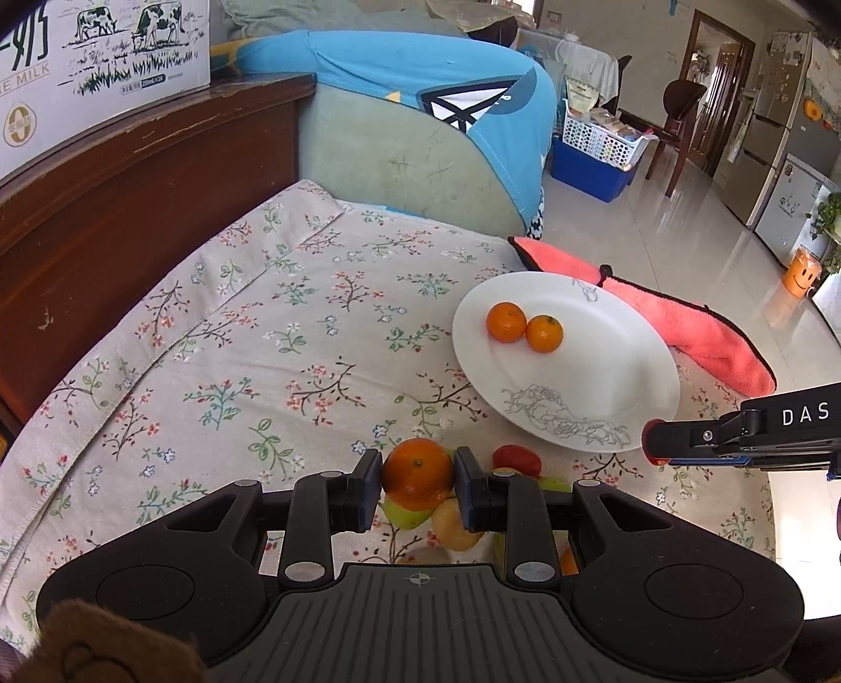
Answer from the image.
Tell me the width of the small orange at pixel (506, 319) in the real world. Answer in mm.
roughly 32 millimetres
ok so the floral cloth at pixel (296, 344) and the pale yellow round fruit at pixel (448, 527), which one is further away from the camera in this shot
the floral cloth
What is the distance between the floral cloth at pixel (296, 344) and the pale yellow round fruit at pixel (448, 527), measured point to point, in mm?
roughly 179 millimetres
